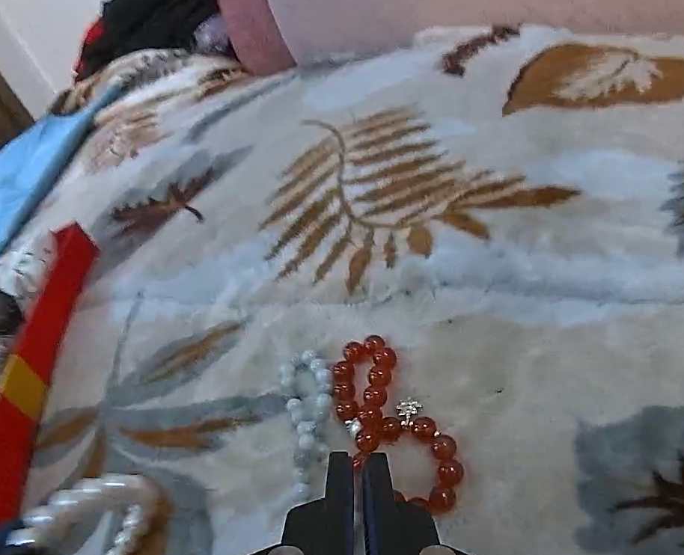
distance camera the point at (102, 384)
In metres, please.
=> 0.201 metres
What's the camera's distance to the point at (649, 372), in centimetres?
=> 11.9 centimetres
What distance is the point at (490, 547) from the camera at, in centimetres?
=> 10.3 centimetres
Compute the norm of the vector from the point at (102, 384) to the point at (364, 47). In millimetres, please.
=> 413 millimetres
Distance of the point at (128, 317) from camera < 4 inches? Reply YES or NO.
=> NO
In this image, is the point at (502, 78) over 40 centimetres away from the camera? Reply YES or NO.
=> NO
